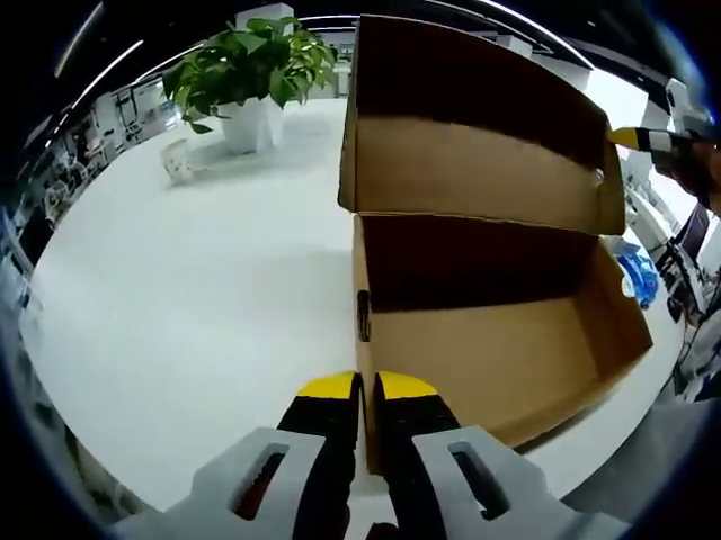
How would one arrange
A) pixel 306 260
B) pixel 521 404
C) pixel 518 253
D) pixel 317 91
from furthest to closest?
pixel 317 91 → pixel 306 260 → pixel 518 253 → pixel 521 404

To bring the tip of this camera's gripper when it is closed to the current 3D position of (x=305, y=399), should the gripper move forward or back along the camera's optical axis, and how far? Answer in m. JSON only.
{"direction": "back", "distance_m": 0.044}

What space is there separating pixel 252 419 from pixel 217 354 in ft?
0.218

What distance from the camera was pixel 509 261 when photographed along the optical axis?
7.69 inches

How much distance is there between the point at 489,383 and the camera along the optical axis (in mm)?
157

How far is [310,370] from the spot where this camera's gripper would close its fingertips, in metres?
0.074

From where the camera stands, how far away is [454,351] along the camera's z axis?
0.579ft

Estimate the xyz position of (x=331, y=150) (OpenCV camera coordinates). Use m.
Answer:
(-0.074, -0.234, 0.427)

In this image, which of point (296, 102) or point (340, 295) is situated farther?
point (296, 102)

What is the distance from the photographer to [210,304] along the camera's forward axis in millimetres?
201

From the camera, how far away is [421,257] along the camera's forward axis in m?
0.184

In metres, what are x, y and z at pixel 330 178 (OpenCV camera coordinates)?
(-0.061, -0.141, 0.353)

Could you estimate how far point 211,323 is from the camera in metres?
0.189

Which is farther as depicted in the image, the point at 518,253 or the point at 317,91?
the point at 317,91

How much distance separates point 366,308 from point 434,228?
0.085 metres

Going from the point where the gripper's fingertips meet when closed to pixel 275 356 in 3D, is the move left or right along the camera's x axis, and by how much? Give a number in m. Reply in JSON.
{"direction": "left", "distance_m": 0.076}

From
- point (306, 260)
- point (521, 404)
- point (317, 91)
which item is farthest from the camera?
point (317, 91)

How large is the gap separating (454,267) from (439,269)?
1.3cm

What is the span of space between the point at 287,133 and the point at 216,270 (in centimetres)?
43.4

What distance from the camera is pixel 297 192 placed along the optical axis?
0.325 meters

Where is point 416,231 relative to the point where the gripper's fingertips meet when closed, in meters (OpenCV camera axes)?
(0.036, -0.077, 0.042)

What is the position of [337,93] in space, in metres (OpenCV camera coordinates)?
(-0.417, -2.289, 2.498)

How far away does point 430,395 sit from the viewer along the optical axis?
8.3 centimetres

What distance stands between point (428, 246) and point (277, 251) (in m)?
0.165

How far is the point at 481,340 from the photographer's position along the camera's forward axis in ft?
0.597

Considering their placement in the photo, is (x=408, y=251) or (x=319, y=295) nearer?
(x=408, y=251)

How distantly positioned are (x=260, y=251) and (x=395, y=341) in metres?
0.177
